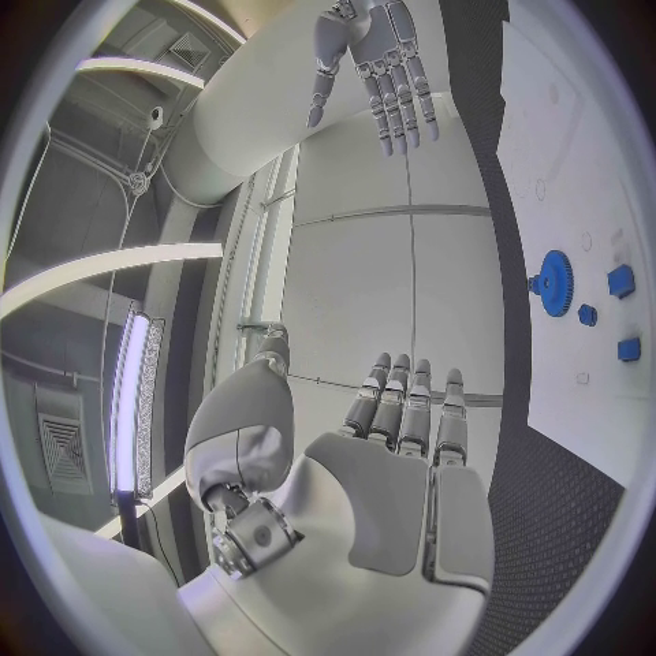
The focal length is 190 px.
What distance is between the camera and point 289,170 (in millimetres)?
1888

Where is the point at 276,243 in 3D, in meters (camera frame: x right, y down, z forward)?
(-0.538, -0.699, 1.756)

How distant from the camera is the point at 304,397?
108.3 cm

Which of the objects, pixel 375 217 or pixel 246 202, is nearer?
pixel 375 217

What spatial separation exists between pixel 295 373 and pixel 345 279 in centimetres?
55.2

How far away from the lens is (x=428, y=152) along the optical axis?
959 millimetres

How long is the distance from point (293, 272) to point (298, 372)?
55.1cm

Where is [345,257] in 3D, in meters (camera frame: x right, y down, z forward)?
(0.092, -0.361, 1.115)

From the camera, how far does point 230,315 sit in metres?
1.594

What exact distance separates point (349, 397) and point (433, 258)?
2.530ft

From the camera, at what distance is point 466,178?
847mm

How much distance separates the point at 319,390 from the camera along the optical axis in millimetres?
1055

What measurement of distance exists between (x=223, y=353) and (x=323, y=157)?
63.40 inches

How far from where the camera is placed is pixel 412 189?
0.988 meters

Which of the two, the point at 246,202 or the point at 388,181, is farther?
the point at 246,202

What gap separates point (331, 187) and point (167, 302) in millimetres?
1538

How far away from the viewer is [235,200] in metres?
1.588

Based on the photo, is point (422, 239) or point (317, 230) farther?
point (317, 230)

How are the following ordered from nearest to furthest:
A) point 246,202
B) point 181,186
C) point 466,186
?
1. point 466,186
2. point 181,186
3. point 246,202

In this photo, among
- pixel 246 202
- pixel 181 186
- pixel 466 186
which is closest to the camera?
pixel 466 186

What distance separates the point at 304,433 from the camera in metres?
1.043

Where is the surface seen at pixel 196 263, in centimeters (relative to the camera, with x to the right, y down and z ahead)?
(-126.8, -51.1, 145.2)

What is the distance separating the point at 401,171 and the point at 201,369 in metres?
1.934
